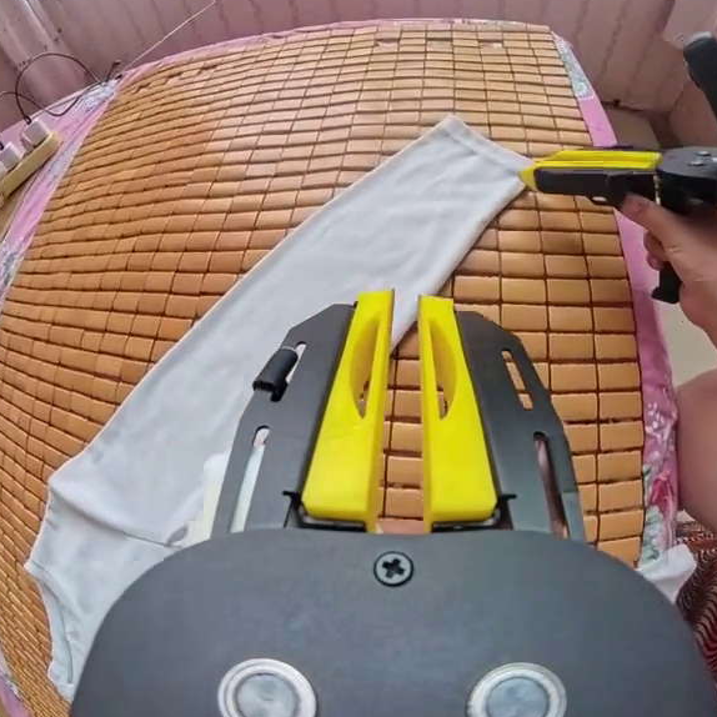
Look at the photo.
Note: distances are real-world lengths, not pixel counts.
distance from pixel (602, 242) to pixel (118, 432) is roughly 21 inches
distance from pixel (340, 119) to pixel (140, 530) is roughly 20 inches
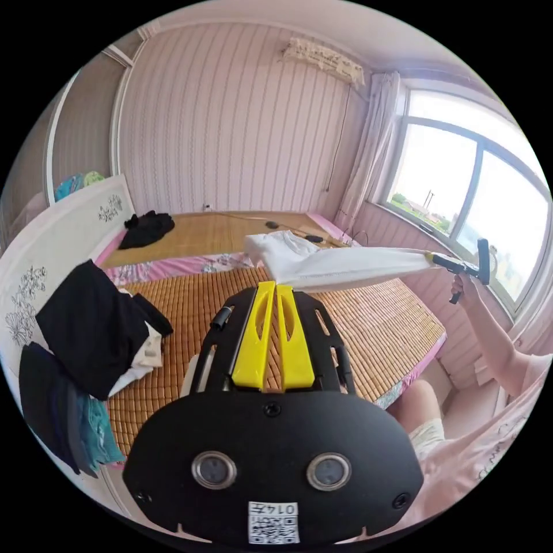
distance from pixel (329, 156) to pixel (207, 148) is roughly 55 inches
distance from pixel (295, 372) to pixel (406, 319) is roughly 42 inches
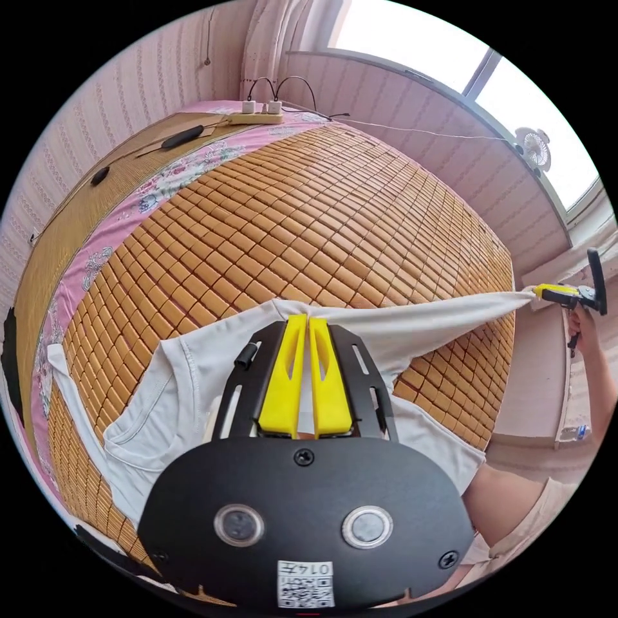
distance from pixel (370, 165) to pixel (416, 436) is roughly 23 inches
distance from pixel (250, 279) to pixel (241, 217) is roughly 5 inches
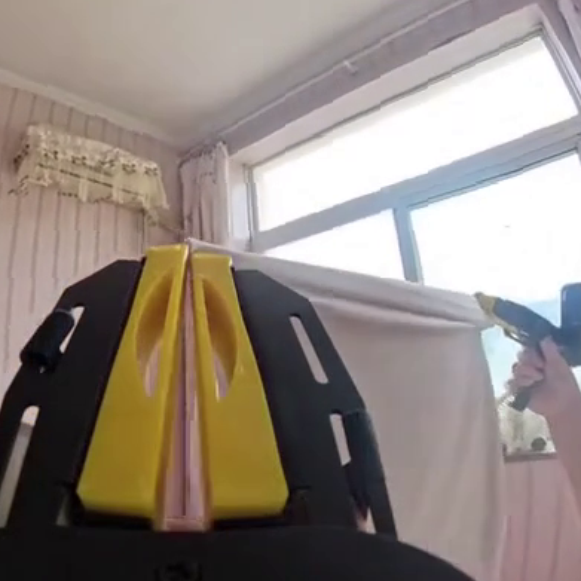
distance from pixel (149, 46) to pixel (89, 60) is roughly 15 inches
distance from pixel (248, 94) to pixel (455, 100) is roughly 56 inches
